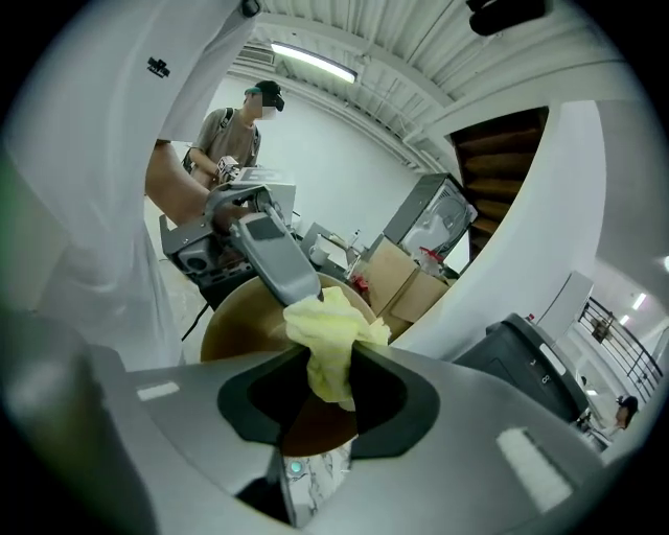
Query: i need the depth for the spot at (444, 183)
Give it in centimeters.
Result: The camera is 117.7 cm from the spot at (444, 183).
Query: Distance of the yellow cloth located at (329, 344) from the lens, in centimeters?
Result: It's roughly 9.3 cm from the lens.
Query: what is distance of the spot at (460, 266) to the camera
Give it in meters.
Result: 2.252 m or so.
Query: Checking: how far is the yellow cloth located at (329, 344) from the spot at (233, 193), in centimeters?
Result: The distance is about 14.0 cm.
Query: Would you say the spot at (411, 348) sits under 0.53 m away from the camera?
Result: no
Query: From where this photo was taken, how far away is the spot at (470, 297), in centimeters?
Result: The depth is 58.1 cm.
